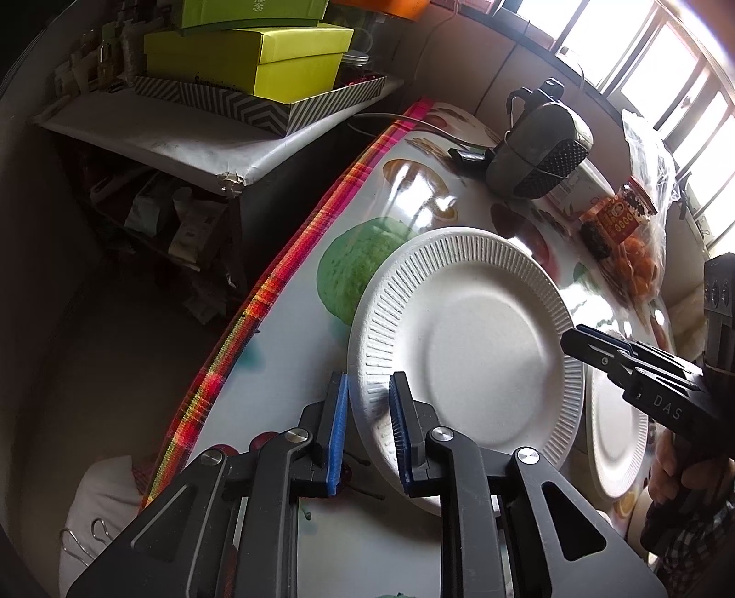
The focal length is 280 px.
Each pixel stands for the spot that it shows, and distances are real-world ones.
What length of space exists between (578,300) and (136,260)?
3.088 feet

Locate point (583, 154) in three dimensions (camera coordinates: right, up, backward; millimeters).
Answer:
(237, 168, -203)

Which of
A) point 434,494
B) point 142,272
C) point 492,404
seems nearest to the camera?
point 434,494

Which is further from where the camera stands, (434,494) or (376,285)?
(376,285)

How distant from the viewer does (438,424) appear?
8.6 centimetres

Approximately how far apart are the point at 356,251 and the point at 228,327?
90 millimetres

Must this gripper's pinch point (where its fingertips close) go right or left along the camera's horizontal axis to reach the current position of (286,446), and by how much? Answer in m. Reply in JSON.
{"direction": "left", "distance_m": 0.022}

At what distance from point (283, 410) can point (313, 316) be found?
0.170 ft

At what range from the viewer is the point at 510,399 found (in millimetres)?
150

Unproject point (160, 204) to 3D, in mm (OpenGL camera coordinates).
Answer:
(-366, 186, -382)

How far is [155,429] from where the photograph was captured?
0.543m

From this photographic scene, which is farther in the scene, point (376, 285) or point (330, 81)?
point (330, 81)

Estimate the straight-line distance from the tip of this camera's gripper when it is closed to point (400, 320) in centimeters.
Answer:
3.6

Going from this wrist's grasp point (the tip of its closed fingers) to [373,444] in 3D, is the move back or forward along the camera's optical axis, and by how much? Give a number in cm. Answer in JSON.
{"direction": "back", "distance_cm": 1.8}

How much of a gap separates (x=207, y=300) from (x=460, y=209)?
0.618 meters

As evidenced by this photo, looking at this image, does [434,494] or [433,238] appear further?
[433,238]

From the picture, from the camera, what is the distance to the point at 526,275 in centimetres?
17.3

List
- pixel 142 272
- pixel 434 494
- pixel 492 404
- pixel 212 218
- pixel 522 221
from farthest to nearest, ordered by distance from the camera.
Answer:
1. pixel 142 272
2. pixel 212 218
3. pixel 522 221
4. pixel 492 404
5. pixel 434 494

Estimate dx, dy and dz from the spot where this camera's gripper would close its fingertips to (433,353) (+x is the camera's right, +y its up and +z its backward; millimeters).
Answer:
(37, 11, -17)

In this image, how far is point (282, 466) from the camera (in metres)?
0.064

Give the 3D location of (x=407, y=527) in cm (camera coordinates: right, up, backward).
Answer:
(2.2, -11.1, -11.2)

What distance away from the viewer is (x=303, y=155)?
289 millimetres

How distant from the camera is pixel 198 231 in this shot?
38.9 centimetres

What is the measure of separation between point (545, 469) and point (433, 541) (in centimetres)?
9.8

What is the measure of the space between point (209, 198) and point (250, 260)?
0.184m

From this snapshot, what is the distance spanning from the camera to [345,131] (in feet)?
1.138

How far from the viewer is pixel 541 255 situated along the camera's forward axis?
0.249m
